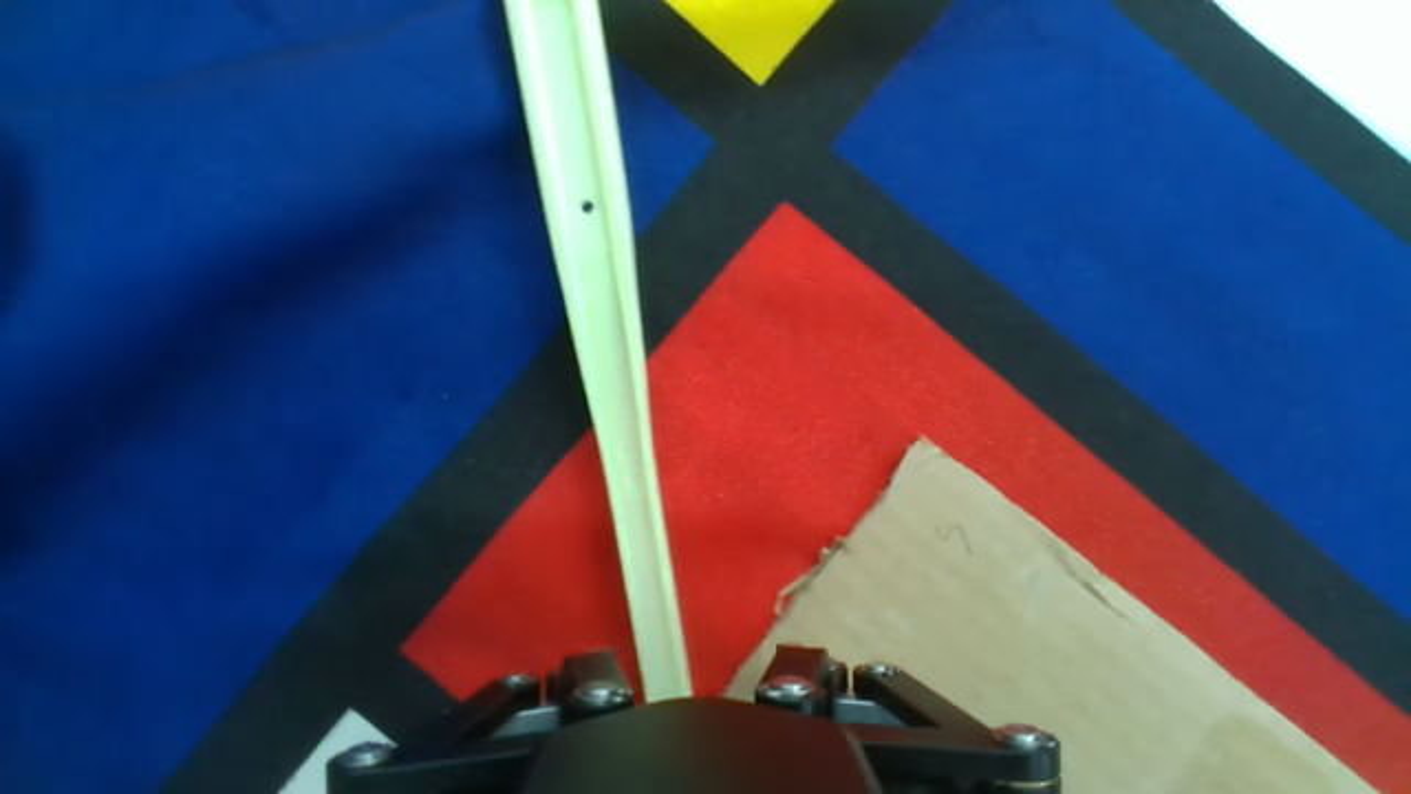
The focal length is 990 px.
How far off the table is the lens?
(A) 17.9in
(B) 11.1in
B
